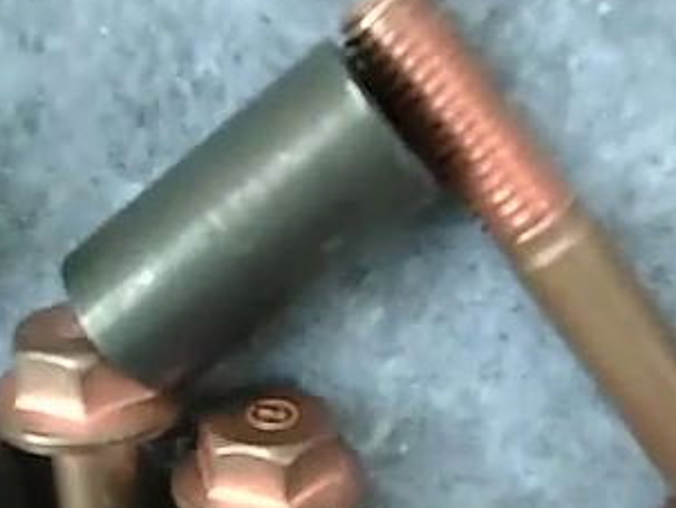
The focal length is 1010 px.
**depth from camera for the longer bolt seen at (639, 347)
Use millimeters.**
Approximately 103 mm.

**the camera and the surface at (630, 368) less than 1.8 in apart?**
No.

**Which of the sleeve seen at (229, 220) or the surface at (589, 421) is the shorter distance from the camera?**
The sleeve seen at (229, 220), by the look of it.

